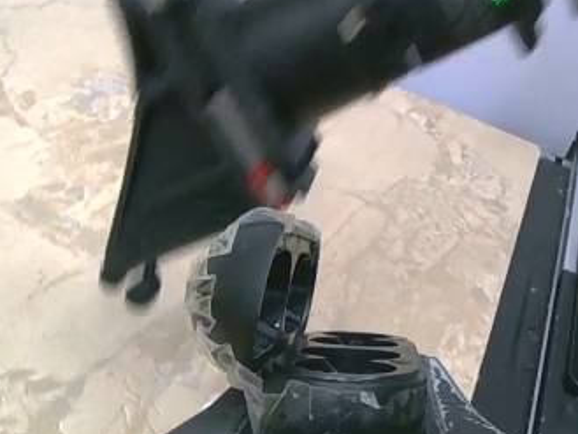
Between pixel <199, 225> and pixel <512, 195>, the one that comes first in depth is pixel <199, 225>.
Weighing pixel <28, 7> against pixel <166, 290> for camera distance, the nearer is pixel <166, 290>.
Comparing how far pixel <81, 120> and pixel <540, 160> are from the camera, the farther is pixel <540, 160>.
